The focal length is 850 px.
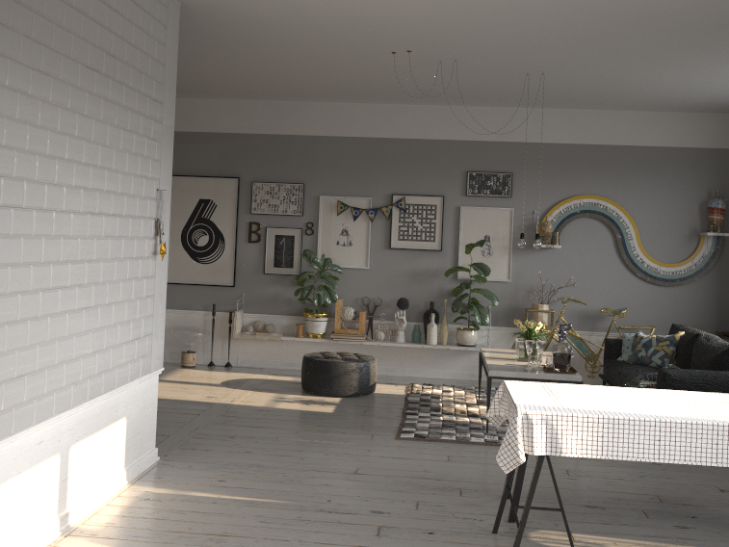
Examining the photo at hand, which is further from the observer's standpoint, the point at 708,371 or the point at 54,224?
the point at 708,371

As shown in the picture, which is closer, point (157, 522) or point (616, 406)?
point (616, 406)

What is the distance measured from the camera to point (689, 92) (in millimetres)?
7981

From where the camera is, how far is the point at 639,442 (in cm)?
365

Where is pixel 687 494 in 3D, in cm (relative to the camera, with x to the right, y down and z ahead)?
(199, 136, 536)

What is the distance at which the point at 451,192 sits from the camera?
9354 millimetres

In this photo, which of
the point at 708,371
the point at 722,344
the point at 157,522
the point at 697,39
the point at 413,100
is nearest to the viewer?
the point at 157,522

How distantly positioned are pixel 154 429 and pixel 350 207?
443 cm

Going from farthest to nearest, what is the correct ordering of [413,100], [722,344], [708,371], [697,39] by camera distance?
[413,100], [722,344], [708,371], [697,39]

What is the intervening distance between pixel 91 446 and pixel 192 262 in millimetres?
5214

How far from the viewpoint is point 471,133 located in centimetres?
932

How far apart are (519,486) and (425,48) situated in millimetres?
3495

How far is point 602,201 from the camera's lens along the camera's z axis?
361 inches

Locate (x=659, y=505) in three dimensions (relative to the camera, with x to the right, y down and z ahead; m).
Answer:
(1.73, 1.36, 5.12)

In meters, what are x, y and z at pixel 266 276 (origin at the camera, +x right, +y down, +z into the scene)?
(-1.10, 0.03, 9.58)

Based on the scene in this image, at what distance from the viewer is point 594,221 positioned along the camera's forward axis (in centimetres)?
923

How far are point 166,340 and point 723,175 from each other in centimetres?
638

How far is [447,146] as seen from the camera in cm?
934

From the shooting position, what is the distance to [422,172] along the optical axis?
937 cm

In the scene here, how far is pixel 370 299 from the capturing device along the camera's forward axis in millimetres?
9479

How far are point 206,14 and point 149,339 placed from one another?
7.48ft

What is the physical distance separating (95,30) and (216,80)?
4229 mm

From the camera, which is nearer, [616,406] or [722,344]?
[616,406]
